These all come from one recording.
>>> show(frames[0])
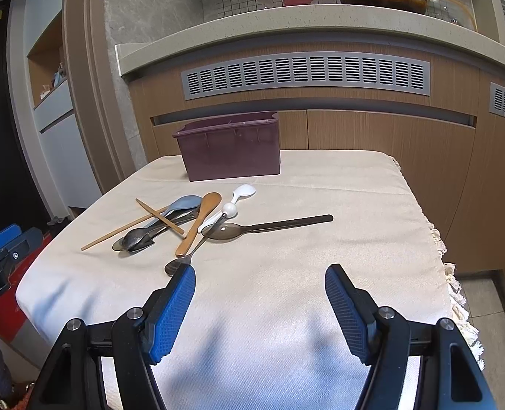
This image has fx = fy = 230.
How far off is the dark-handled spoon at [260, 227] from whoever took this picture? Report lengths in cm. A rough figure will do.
29 centimetres

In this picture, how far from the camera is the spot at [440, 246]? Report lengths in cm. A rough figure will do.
20 centimetres

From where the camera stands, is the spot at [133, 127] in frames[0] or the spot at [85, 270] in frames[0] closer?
the spot at [85, 270] in frames[0]

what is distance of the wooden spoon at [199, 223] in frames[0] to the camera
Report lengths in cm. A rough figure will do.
31 centimetres

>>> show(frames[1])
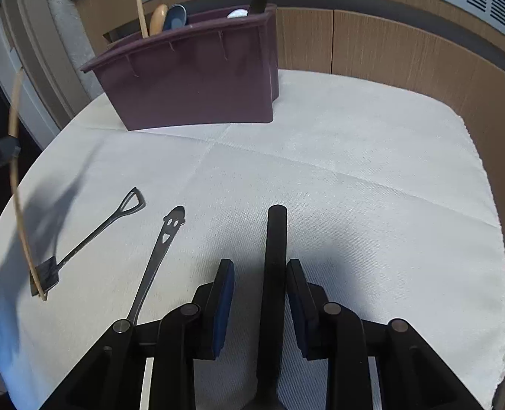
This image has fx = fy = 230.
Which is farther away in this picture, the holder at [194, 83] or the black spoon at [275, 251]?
the holder

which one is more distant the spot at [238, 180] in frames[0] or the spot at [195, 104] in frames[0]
the spot at [195, 104] in frames[0]

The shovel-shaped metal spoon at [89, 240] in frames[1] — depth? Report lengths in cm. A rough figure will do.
16 centimetres

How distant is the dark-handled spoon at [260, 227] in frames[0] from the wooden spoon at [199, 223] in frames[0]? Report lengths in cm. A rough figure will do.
9 centimetres

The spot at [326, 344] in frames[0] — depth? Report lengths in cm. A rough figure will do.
15 centimetres

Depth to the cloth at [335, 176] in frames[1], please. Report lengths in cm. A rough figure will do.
16 centimetres

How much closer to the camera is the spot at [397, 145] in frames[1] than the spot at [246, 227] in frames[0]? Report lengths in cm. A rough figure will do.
12 centimetres

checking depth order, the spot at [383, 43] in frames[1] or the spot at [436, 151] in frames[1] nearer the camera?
the spot at [436, 151] in frames[1]

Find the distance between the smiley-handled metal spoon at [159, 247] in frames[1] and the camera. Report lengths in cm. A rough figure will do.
15 centimetres

